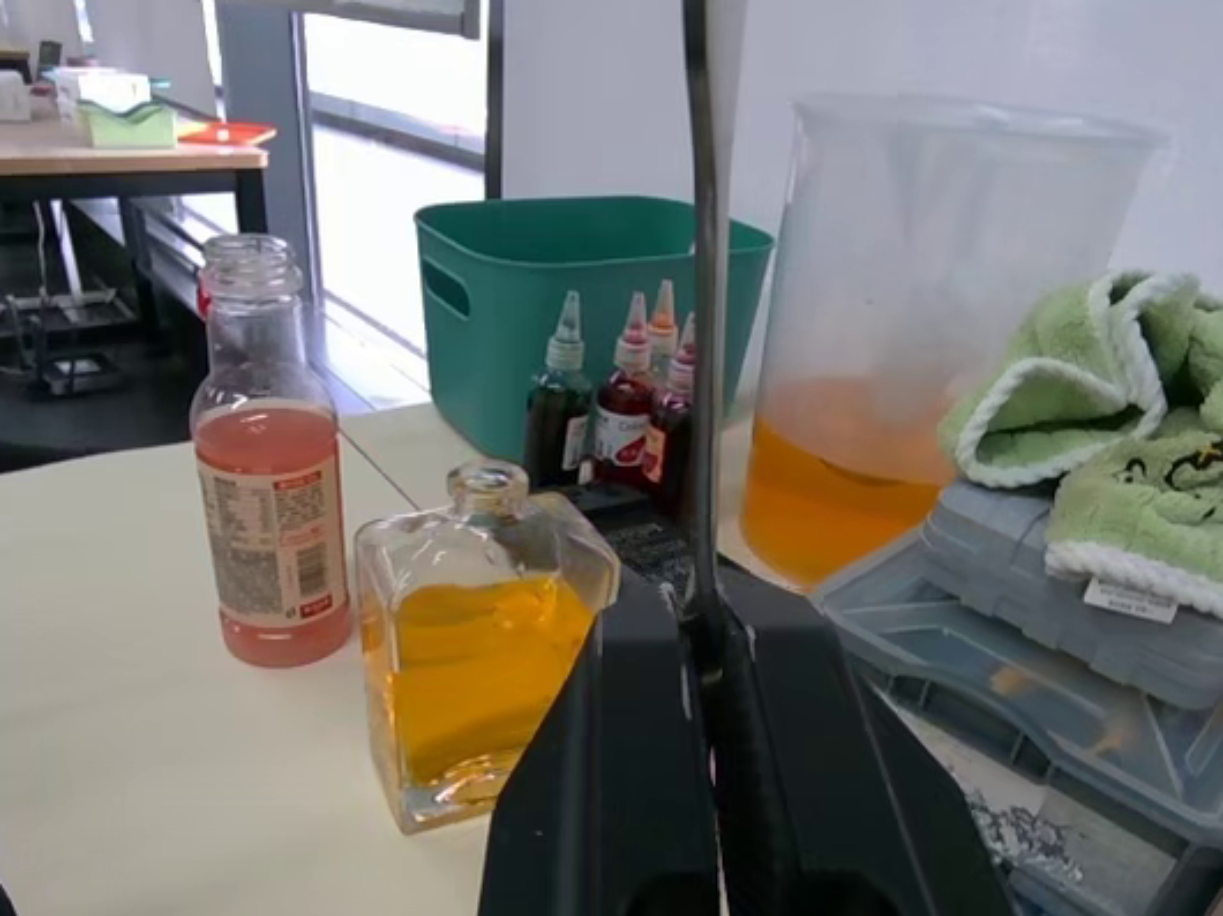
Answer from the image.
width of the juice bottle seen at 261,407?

I'd say 5.8 cm.

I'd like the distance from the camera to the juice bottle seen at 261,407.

Approximately 38.1 cm.

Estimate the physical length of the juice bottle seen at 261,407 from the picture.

It's about 19.3 cm long.

